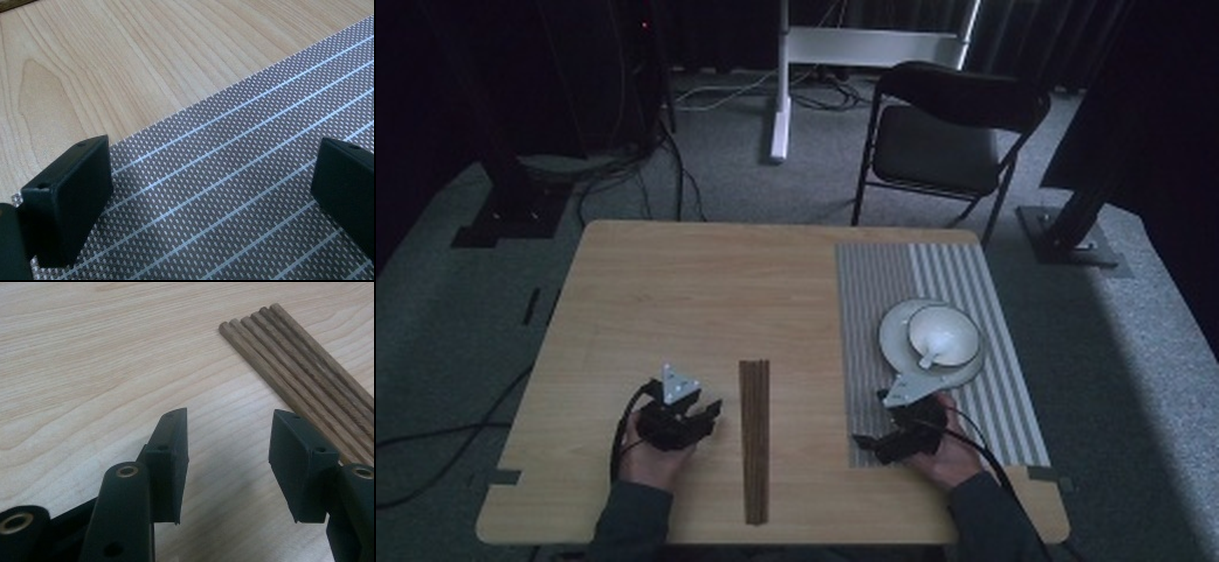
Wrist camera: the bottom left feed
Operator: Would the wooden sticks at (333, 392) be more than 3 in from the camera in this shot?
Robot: Yes.
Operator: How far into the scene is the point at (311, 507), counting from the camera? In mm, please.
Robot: Estimated at 74 mm.
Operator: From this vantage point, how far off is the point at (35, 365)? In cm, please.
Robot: About 15.5 cm.
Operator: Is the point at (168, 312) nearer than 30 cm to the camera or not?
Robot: Yes.
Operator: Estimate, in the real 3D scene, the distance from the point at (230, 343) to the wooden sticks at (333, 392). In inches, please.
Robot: About 2.7 in.
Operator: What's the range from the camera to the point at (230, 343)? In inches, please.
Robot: Approximately 6.4 in.
